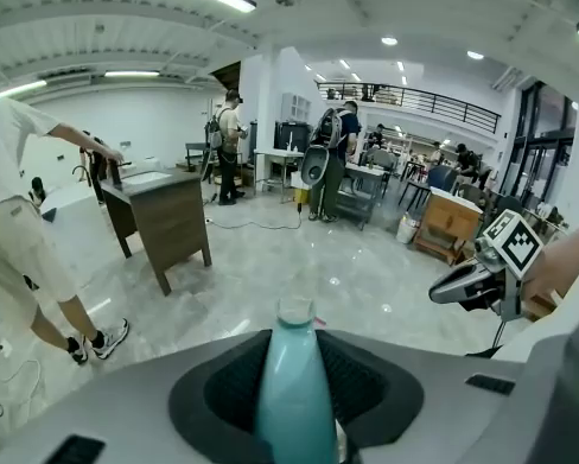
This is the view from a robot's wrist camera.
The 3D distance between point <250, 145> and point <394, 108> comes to 5.55 meters.
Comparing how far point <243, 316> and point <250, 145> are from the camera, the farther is point <250, 145>.
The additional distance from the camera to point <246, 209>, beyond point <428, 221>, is 0.76 meters.
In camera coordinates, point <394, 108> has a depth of 5.24 meters.
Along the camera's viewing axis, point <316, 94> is 4.83 meters out.
